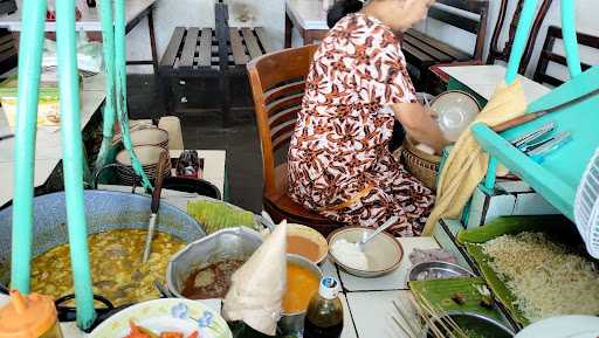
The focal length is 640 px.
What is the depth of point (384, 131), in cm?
202.3
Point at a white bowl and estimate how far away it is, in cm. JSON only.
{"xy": [373, 250], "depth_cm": 153.9}
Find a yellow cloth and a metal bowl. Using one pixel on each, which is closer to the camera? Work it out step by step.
Yellow cloth: at (473, 156), depth ≈ 152.0 cm
Metal bowl: at (210, 254), depth ≈ 137.3 cm
Comparison: 137.3 < 152.0
Closer: metal bowl
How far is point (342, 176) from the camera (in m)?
2.02
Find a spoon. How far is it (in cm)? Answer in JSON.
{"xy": [376, 233], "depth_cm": 153.8}
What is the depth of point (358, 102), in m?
1.93
